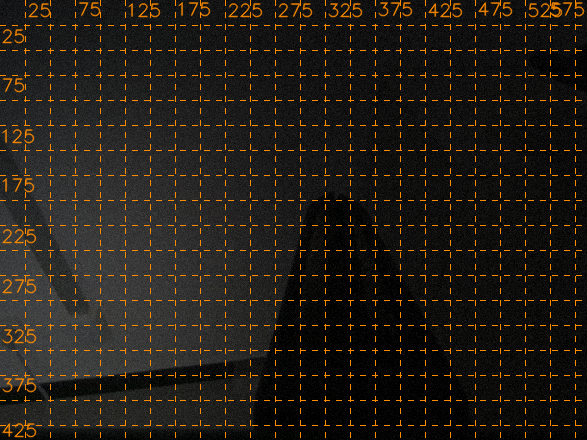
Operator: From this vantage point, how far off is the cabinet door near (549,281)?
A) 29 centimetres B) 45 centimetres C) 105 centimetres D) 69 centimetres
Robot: B
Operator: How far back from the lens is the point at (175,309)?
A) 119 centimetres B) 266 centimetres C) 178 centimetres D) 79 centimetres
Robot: D
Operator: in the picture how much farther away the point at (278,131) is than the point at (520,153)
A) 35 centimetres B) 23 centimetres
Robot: B
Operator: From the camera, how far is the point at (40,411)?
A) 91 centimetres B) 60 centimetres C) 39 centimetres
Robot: A
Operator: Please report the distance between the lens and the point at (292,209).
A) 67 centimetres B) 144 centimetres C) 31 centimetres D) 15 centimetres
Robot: A
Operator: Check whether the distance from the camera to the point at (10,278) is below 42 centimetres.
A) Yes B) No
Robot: B
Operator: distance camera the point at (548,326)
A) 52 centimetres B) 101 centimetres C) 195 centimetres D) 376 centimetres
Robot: A
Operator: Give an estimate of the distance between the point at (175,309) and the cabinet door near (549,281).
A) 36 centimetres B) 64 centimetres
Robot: B
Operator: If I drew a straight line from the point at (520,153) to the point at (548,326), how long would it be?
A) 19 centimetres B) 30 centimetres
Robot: B
